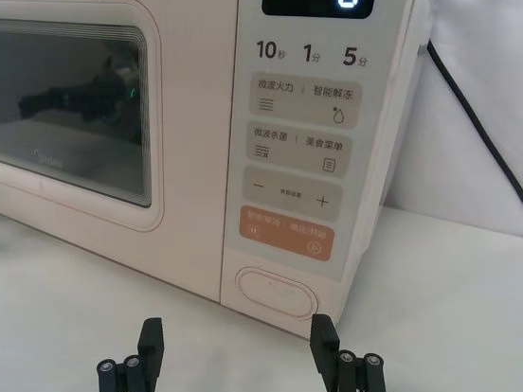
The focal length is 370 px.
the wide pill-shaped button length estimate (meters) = 0.056
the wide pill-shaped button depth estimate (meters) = 0.248
